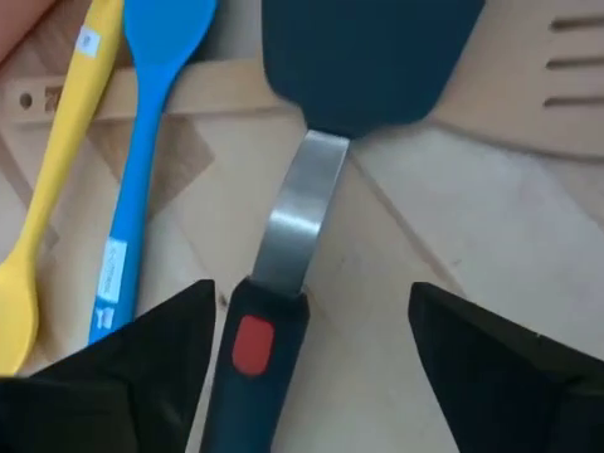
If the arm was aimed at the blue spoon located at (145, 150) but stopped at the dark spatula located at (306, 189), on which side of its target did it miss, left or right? right
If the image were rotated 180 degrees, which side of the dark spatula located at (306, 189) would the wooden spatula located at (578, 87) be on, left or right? left
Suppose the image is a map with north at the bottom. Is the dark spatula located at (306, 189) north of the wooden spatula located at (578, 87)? yes
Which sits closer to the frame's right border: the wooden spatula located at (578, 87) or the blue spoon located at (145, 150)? the wooden spatula
